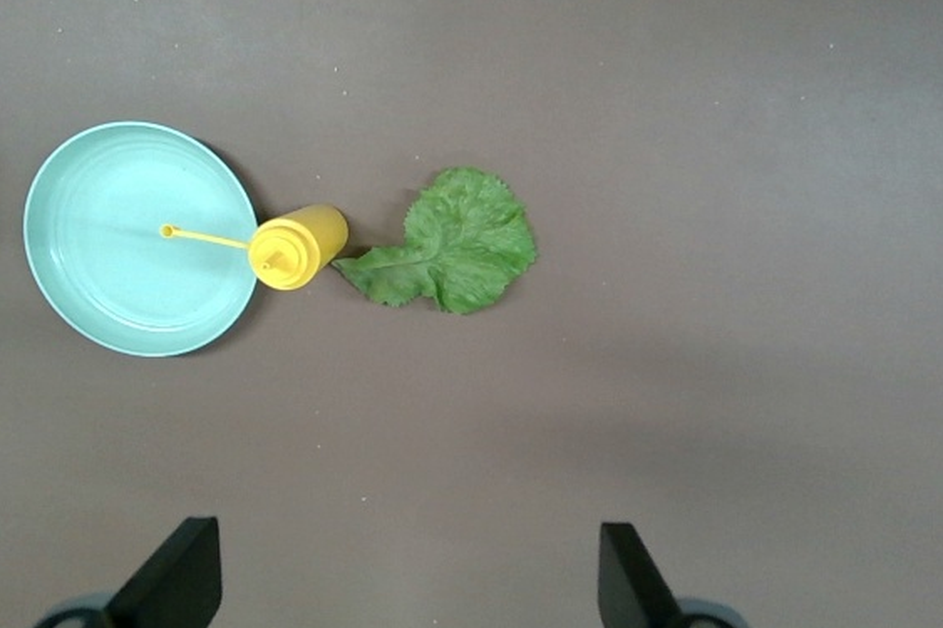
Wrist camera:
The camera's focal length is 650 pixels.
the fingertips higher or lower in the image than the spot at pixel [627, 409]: lower
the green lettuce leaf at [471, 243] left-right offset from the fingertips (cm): 3 right
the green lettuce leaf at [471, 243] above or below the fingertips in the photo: above
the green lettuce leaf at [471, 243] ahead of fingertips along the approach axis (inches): 16
